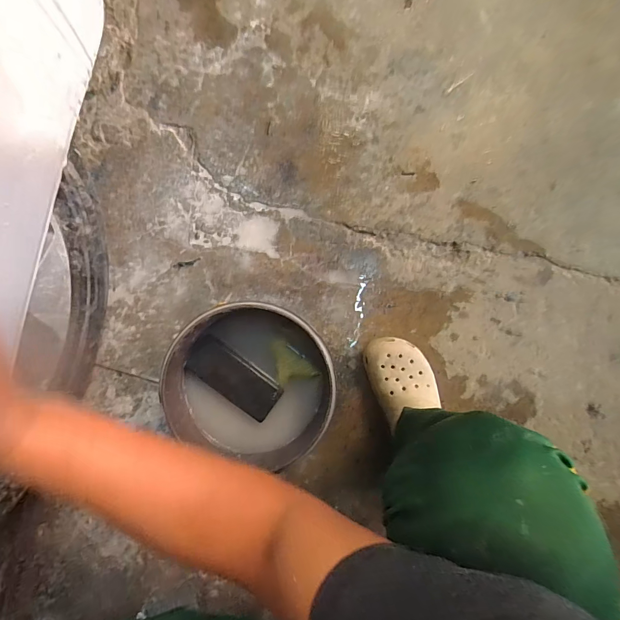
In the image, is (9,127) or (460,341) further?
(460,341)

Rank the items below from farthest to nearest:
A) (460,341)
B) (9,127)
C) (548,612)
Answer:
(460,341) → (9,127) → (548,612)

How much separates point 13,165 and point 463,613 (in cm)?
44.2

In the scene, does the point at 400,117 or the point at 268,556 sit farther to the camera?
the point at 400,117

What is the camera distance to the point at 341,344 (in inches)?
28.45

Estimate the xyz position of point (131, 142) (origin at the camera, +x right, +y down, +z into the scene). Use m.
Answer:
(-0.354, -0.332, 0.725)

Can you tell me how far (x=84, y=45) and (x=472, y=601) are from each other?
53.2cm

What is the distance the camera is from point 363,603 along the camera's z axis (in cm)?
22.1

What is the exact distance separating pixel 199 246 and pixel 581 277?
2.511 feet

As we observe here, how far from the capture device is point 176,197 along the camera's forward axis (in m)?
0.723

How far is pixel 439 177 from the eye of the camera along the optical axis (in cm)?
74.5

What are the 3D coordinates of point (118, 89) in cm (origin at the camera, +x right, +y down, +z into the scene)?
(-38.3, -44.1, 73.0)

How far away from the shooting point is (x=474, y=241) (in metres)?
0.741

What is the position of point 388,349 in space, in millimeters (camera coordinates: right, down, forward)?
(143, 72, 669)

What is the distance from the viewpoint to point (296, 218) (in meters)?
0.725

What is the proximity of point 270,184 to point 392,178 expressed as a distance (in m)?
0.246

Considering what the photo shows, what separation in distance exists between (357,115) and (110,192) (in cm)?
51.9

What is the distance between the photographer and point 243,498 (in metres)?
0.309

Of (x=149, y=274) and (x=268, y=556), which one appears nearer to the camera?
(x=268, y=556)

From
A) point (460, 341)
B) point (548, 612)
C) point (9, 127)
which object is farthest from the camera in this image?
point (460, 341)

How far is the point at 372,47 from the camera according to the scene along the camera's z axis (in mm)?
755

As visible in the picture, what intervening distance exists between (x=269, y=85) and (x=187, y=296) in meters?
0.459

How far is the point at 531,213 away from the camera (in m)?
0.739
